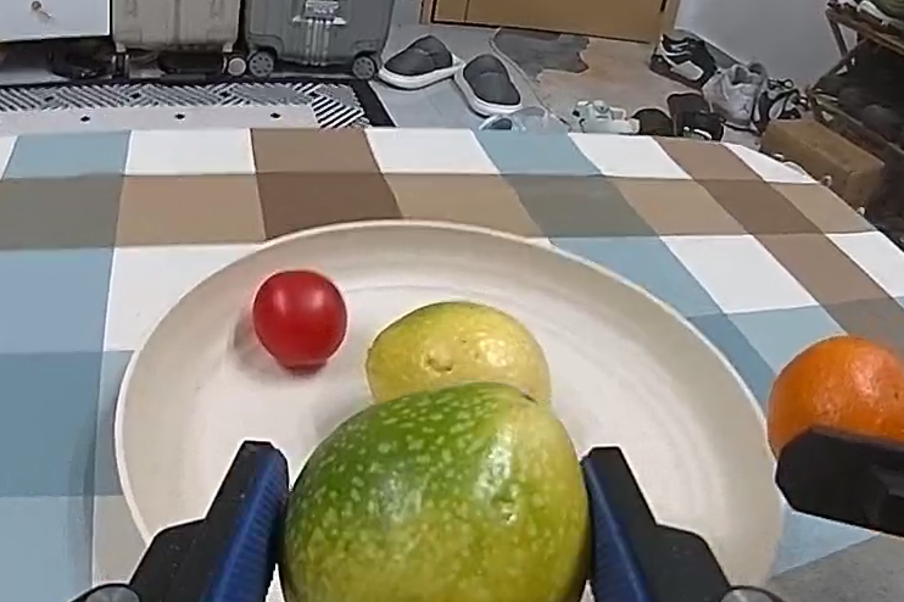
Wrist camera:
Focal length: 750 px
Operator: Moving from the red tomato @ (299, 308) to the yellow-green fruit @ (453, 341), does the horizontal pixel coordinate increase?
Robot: Yes
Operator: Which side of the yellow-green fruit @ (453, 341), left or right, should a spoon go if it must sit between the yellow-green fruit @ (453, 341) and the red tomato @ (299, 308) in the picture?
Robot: Left
